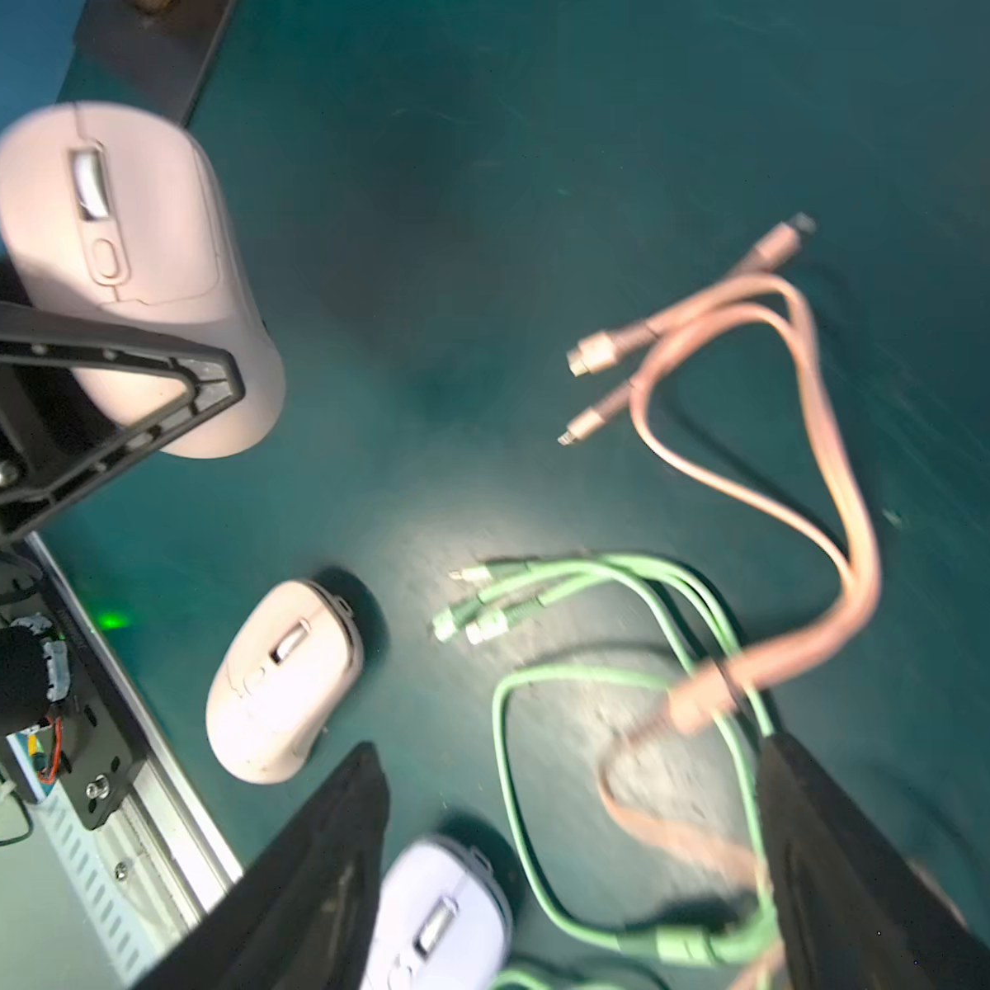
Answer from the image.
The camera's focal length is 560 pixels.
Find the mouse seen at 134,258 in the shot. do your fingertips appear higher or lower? In the shot, the fingertips appear lower than the mouse seen at 134,258.
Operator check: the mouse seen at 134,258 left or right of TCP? Left for the mouse seen at 134,258.
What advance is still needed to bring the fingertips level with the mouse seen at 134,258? 3.9 inches ahead.
